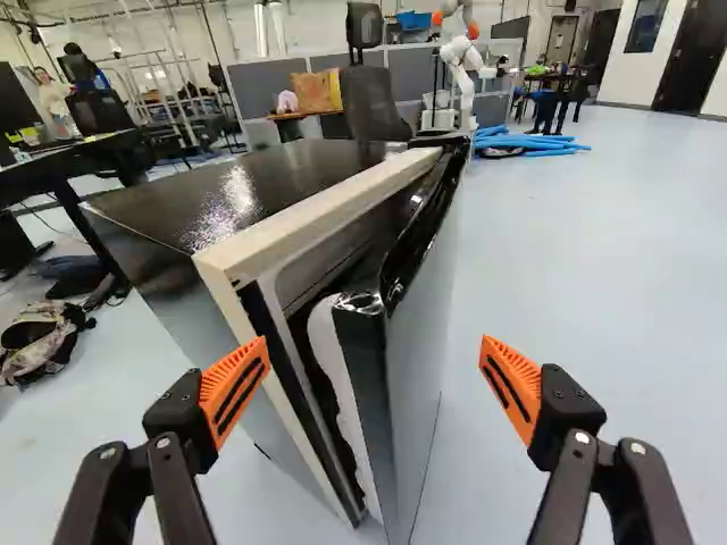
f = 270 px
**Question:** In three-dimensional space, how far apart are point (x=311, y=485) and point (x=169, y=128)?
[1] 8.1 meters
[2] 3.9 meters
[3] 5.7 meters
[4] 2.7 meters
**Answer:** [3] 5.7 meters

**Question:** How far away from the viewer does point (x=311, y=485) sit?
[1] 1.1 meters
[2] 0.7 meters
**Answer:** [2] 0.7 meters

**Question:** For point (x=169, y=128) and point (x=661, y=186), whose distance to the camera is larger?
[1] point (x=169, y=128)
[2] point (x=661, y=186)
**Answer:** [1] point (x=169, y=128)

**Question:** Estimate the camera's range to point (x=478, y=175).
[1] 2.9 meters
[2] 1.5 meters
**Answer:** [1] 2.9 meters

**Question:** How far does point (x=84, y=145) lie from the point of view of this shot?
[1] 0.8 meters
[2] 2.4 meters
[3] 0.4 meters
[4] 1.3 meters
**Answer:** [4] 1.3 meters

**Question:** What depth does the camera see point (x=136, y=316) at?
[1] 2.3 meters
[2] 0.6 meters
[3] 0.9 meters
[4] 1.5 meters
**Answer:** [4] 1.5 meters

